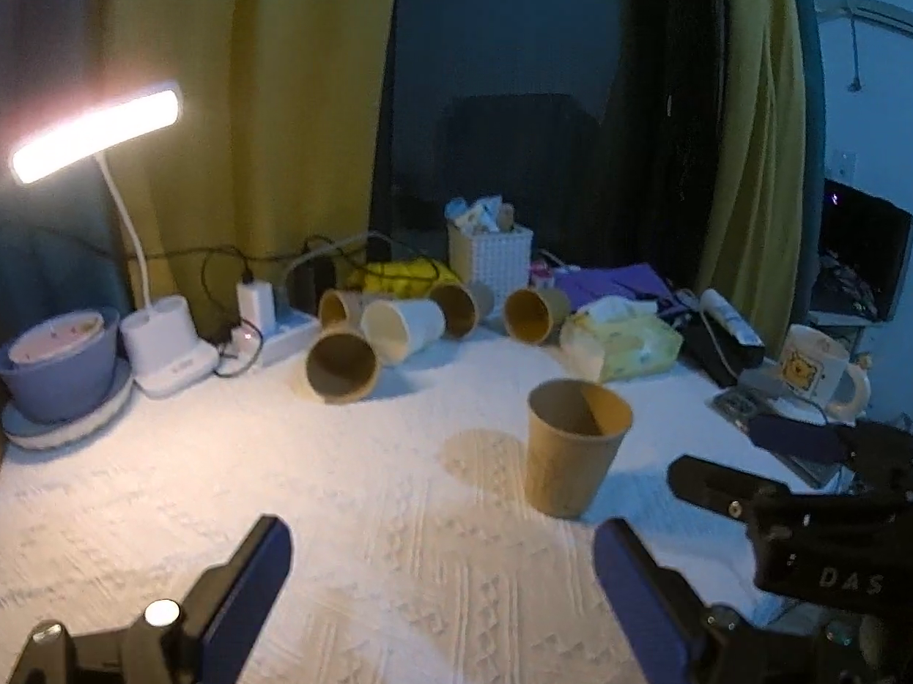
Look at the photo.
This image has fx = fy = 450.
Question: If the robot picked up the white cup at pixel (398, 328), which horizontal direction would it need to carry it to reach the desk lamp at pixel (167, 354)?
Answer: left

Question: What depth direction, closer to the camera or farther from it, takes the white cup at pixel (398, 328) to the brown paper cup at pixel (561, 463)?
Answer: closer

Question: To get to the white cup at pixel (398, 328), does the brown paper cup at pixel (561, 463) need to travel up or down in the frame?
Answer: up

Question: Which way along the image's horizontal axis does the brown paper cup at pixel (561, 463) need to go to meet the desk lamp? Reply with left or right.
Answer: left

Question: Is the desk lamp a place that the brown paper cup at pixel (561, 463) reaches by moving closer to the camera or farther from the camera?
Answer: farther

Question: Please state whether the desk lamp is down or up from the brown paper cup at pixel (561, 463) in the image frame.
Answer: up

